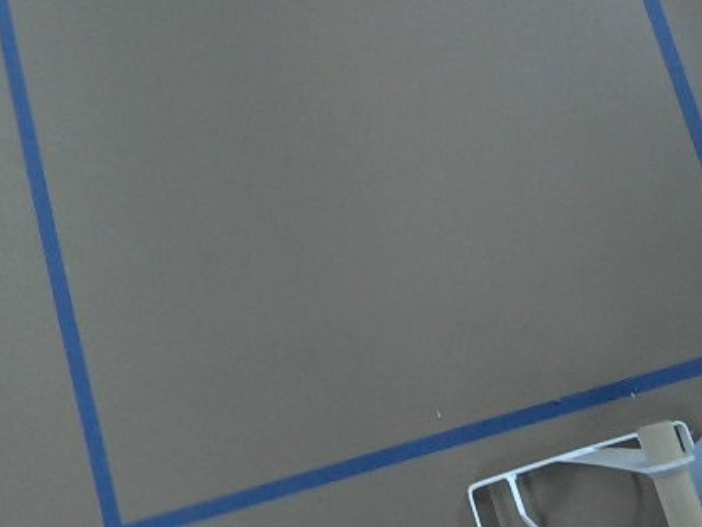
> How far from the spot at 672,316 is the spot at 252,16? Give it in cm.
31.2 centimeters
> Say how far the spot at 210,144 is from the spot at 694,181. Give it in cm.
I get 29.2 centimeters.
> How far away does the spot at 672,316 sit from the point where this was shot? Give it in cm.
About 44.4 centimeters.
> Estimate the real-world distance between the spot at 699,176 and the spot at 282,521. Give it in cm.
That's roughly 31.7 centimeters.
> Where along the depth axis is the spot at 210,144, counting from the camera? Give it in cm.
Maybe 48.5 centimeters.
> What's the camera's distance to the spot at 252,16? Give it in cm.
49.8 centimeters from the camera.
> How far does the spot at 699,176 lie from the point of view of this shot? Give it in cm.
It's about 45.9 centimeters away.
